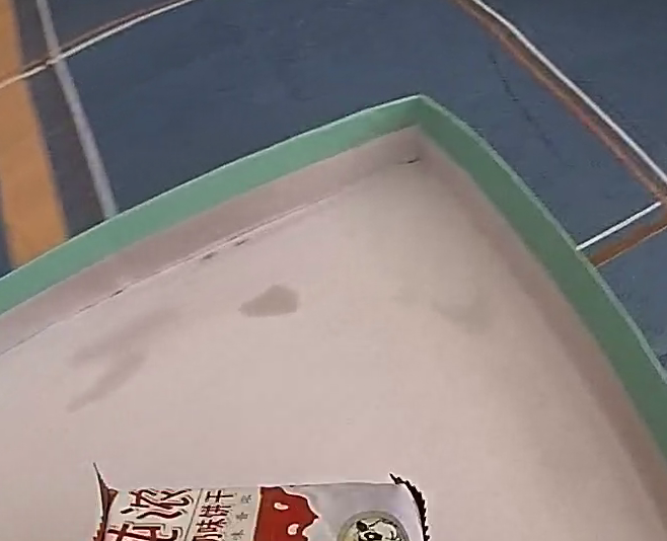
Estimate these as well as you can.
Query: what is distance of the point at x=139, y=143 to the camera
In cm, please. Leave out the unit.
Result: 25.9
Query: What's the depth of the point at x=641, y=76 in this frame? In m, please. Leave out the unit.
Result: 0.263
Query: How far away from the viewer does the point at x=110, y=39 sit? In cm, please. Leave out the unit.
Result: 30.9
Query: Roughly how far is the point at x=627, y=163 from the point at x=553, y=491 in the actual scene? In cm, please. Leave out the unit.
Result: 13.9
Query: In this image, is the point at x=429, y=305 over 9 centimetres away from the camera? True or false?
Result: True
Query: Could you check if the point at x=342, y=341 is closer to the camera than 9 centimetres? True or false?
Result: False
